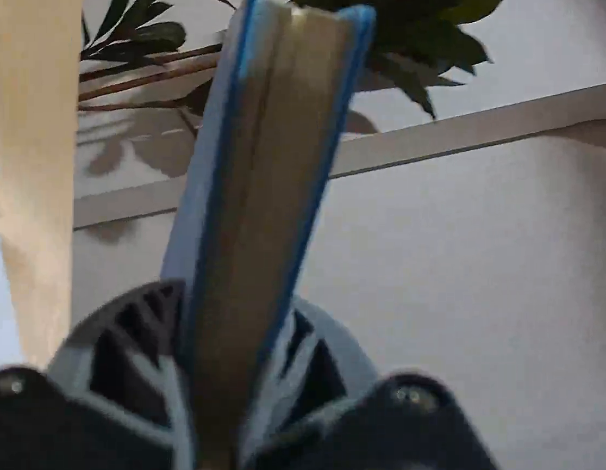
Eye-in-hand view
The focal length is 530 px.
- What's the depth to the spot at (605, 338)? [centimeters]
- 137.3 centimeters
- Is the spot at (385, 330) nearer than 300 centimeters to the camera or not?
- yes
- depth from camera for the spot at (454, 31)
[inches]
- 46.0 inches
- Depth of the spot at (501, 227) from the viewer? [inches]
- 59.1 inches
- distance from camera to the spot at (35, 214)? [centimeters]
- 42.6 centimeters
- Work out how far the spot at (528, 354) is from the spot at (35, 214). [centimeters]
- 126.9 centimeters
